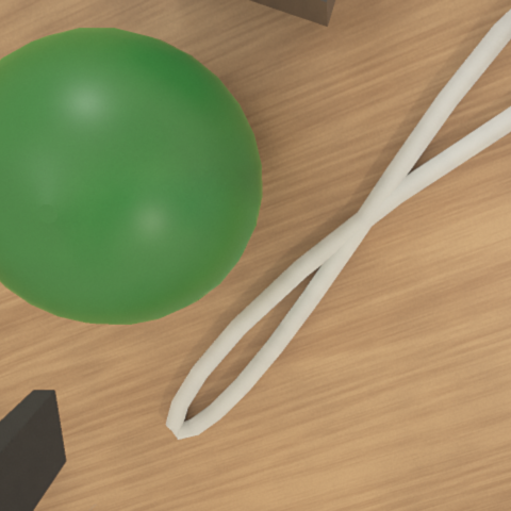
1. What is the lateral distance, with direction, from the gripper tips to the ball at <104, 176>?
left by 4 centimeters
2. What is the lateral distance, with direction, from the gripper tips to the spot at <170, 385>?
left by 5 centimeters
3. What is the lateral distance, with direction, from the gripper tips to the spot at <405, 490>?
right by 4 centimeters
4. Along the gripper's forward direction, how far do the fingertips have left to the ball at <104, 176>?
around 2 centimeters
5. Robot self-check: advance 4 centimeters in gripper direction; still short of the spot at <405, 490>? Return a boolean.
true
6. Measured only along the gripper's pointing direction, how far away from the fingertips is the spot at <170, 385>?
around 9 centimeters
